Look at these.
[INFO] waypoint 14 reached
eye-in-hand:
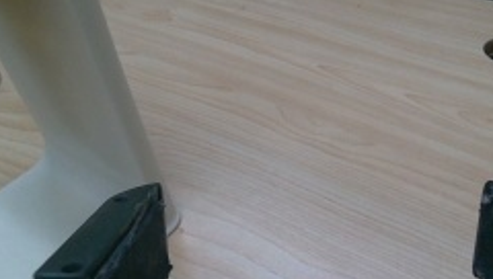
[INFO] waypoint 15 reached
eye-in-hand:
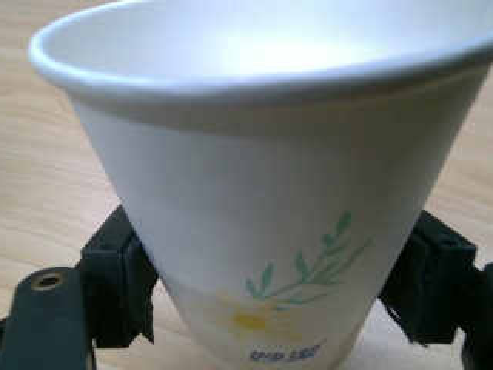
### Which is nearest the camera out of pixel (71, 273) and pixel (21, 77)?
Pixel (71, 273).

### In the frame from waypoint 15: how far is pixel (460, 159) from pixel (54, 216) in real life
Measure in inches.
8.8 inches.

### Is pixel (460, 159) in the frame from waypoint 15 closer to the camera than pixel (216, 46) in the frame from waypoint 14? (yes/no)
Yes.

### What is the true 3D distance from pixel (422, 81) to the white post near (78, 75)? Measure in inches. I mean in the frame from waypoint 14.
9.5 inches.

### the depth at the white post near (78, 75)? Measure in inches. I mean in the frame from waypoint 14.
7.6 inches.

